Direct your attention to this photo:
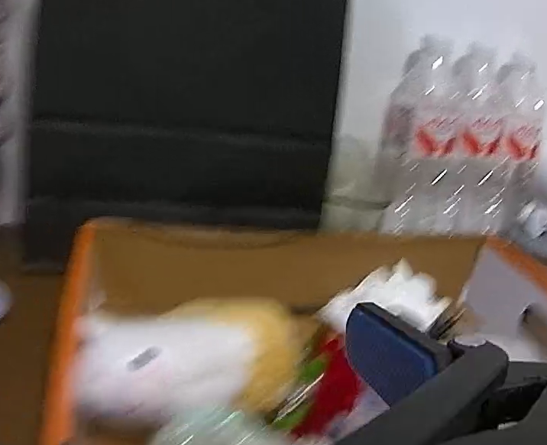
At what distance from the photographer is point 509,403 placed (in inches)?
3.59

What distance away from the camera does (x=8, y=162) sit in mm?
508

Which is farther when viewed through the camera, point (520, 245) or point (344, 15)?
point (520, 245)

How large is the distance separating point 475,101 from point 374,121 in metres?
0.12

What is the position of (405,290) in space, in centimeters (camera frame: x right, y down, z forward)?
(10.3, 5.3, 43.3)

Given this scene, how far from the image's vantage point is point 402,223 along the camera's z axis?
616mm

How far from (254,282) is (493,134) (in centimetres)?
33.6

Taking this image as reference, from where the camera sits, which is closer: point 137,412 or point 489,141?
point 137,412

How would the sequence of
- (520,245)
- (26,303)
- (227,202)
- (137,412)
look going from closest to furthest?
(137,412) → (26,303) → (227,202) → (520,245)

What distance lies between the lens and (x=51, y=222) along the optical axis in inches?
17.37

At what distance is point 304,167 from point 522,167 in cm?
30.5

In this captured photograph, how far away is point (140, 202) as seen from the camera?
1.513ft

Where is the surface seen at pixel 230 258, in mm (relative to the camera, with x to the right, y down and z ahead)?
(-31, 26, 416)

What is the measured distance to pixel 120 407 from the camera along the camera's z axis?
23.3cm

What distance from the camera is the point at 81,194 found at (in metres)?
0.44

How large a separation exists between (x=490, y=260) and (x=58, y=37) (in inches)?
15.45

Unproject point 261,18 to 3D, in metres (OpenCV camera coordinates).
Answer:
(-0.006, -0.160, 0.434)

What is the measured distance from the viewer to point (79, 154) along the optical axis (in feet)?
1.42

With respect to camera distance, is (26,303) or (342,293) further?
(342,293)

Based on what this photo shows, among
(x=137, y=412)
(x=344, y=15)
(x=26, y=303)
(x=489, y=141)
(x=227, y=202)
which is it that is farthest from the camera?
(x=489, y=141)

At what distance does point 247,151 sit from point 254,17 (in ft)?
0.36

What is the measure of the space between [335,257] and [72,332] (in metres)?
0.23

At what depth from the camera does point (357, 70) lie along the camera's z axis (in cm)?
58.7
